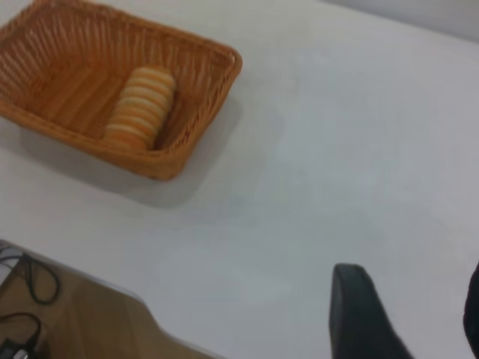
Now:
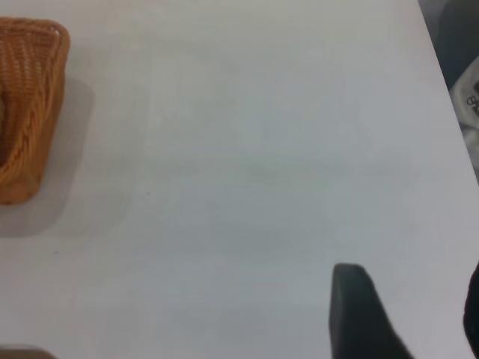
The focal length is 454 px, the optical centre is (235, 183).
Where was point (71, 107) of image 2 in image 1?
[222, 118]
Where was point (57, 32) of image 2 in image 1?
[233, 58]
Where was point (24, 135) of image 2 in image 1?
[186, 131]
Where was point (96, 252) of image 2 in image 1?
[206, 239]
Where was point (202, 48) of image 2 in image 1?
[345, 98]
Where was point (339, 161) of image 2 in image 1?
[441, 235]
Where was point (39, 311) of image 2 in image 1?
[150, 269]
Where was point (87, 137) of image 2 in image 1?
[227, 145]
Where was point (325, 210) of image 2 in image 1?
[413, 274]
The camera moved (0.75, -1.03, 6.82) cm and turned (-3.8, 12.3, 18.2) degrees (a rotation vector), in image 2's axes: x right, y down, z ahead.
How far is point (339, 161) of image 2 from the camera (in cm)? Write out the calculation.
Same point in image 1: (441, 235)
Lens distortion: small
Without the rotation = (441, 235) rotated by (3.8, -12.3, -18.2) degrees = (334, 155)
Parallax in y = 155 - 161 = -6 px, too small to triangulate
Estimated depth ≈ 51.3 cm
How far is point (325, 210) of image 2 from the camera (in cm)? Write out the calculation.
Same point in image 1: (413, 274)
Lens distortion: small
Without the rotation = (413, 274) rotated by (3.8, -12.3, -18.2) degrees = (322, 198)
Parallax in y = 198 - 210 = -12 px
Pixels from centre = 198 - 183 = 15 px
Depth = (focal length * move down - pixels from centre * move ahead) / parallax = (454 * (-1.03) - 15 * 6.82) / (-12) = (-467.62 - 102.3) / (-12) = -569.92 / (-12) = 47.5 cm
